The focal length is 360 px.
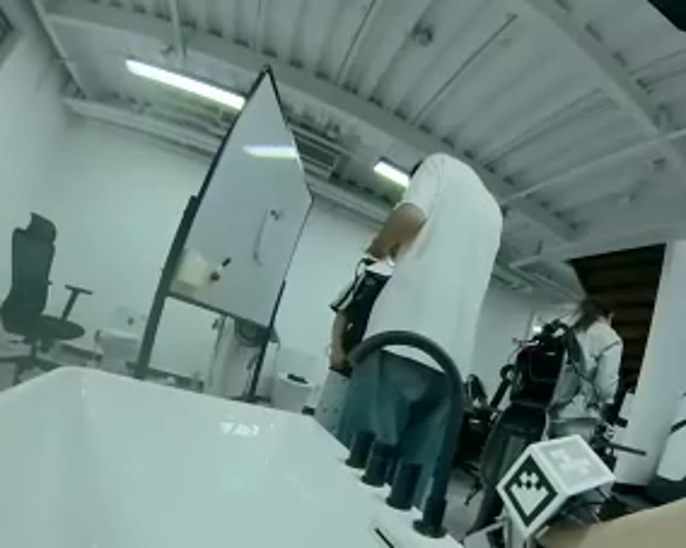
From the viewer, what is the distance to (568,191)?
3.040 meters

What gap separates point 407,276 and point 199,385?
3.420m

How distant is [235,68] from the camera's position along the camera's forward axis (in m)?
2.982

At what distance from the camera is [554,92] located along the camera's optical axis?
2196 mm

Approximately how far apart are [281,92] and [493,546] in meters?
3.474

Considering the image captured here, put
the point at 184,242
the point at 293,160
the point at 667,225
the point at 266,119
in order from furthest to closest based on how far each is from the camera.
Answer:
the point at 667,225
the point at 293,160
the point at 266,119
the point at 184,242

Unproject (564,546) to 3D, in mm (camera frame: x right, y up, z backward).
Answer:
(219, -281, -259)

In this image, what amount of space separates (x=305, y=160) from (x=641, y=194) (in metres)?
3.207

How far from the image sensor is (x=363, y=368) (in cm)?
108.5

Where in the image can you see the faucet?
[445, 428]

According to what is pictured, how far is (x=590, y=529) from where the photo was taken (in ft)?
0.826

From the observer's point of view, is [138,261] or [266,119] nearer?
[266,119]

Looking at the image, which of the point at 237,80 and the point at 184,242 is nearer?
the point at 184,242

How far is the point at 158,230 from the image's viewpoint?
153.46 inches

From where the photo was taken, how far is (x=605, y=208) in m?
2.977

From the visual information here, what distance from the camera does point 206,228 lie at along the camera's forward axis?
1.321m

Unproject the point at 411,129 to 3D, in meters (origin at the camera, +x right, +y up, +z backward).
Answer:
(0.541, 1.276, -3.201)

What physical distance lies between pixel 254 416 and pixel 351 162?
3.434m
